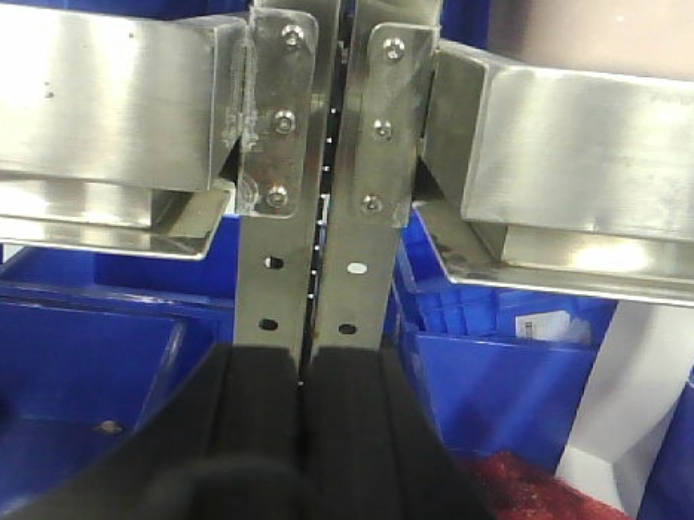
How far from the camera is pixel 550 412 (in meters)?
0.963

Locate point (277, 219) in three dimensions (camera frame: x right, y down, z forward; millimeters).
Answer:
(-43, -26, 453)

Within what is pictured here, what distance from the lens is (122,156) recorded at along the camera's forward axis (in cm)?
28.4

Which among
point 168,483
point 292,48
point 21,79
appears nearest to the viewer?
point 168,483

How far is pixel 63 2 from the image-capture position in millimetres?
397

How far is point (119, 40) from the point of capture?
0.271 meters

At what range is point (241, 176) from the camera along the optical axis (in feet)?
1.334

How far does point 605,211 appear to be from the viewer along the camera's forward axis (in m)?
0.319

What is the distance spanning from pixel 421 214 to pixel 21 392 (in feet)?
2.311

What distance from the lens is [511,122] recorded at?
0.985 ft

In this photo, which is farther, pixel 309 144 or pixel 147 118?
pixel 309 144

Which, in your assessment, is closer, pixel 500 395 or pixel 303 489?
pixel 303 489

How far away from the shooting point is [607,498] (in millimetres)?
923

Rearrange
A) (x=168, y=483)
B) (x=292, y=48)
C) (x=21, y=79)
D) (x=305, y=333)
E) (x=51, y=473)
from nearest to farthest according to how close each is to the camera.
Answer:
(x=168, y=483)
(x=21, y=79)
(x=292, y=48)
(x=305, y=333)
(x=51, y=473)

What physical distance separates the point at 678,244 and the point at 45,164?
0.906ft

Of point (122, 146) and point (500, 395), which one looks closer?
point (122, 146)

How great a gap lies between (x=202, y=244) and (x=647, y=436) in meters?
0.760

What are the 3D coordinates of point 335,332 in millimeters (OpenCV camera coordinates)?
(-9, 51, 526)

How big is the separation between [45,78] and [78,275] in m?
0.769

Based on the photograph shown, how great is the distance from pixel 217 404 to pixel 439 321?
88.6cm

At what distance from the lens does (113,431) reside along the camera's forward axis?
0.928m

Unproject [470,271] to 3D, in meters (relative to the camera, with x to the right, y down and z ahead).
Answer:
(0.059, 0.005, 0.362)

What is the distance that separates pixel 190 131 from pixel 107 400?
0.740m
